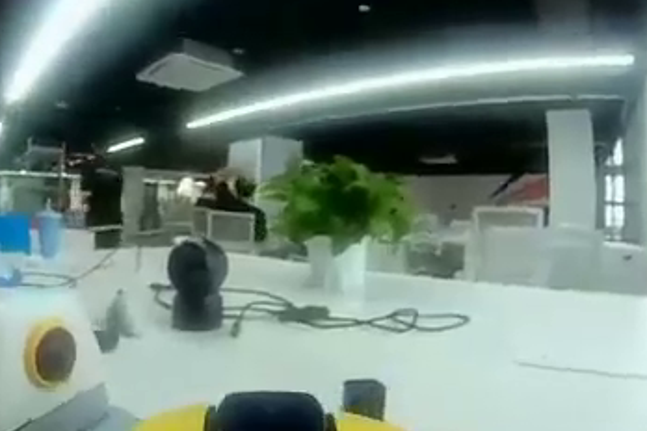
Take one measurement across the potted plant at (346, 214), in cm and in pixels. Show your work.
Physical size ≈ 27.6 cm
Edge pixels: (302, 244), (399, 179)
Size in pixels = √((399 − 302)² + (244 − 179)²) = 117 px
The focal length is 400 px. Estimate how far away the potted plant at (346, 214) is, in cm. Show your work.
Depth = focal length × physical size / size in pixels = 400 × 27.6 / 117 = 94.4 cm
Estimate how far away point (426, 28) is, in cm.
287.8
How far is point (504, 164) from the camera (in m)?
4.47
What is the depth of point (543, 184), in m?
4.18
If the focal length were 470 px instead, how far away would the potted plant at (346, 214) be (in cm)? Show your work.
Depth = focal length × physical size / size in pixels = 470 × 27.6 / 117 = 110.9 cm
